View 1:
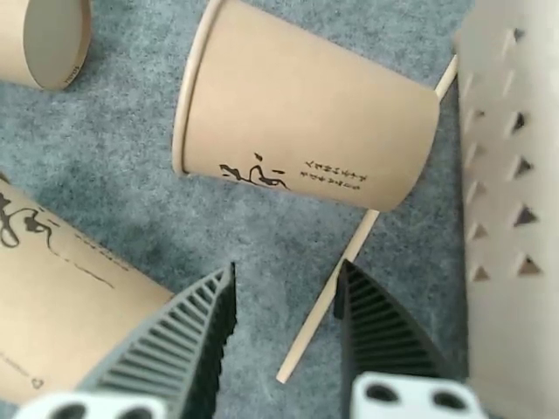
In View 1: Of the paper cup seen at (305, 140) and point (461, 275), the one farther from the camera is point (461, 275).
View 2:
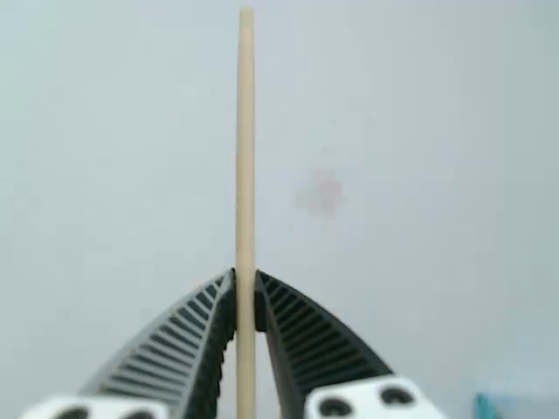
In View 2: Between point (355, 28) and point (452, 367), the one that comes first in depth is point (355, 28).
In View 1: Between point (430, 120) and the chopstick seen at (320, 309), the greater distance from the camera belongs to the chopstick seen at (320, 309).
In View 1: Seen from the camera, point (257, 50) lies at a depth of 129 millimeters.
